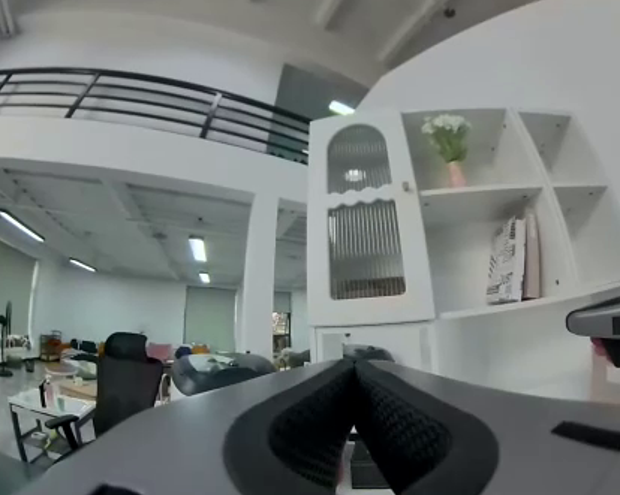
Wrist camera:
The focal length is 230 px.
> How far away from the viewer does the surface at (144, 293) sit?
495.2 cm.
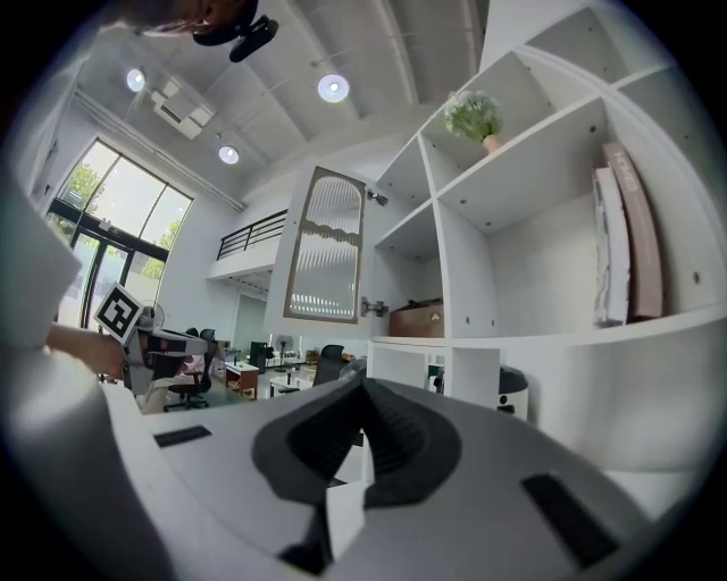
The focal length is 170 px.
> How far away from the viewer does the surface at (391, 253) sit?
61.0 cm.
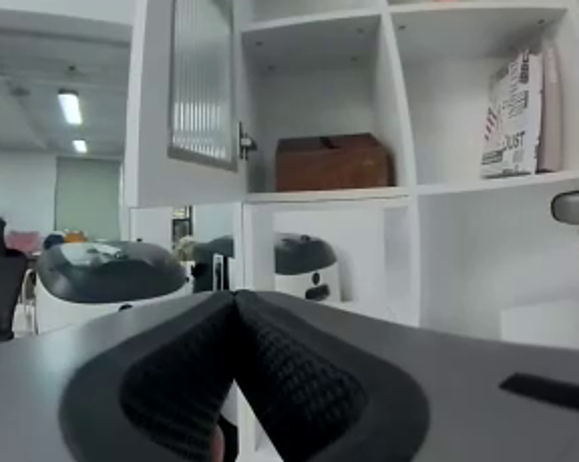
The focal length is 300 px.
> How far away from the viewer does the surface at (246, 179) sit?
51.7 cm.
